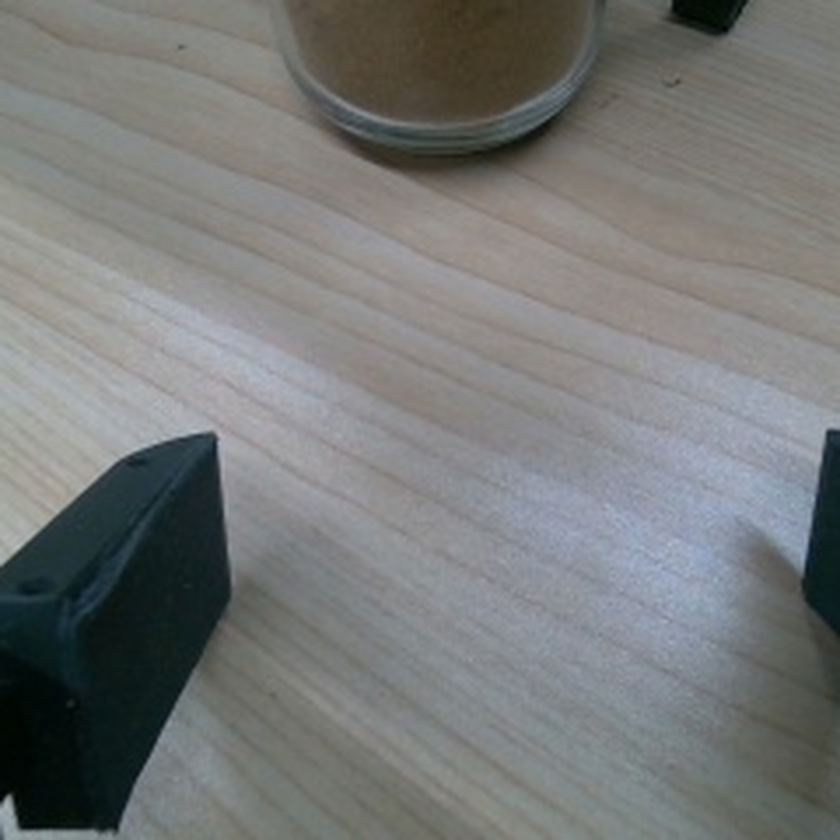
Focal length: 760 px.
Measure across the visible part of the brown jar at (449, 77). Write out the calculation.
Real span ≈ 5.6 cm
Edges: (292, 77), (586, 77)
Span in pixels = 586 − 292 = 294 px
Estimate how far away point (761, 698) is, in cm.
10.2
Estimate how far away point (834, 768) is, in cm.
9.7
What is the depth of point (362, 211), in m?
0.143
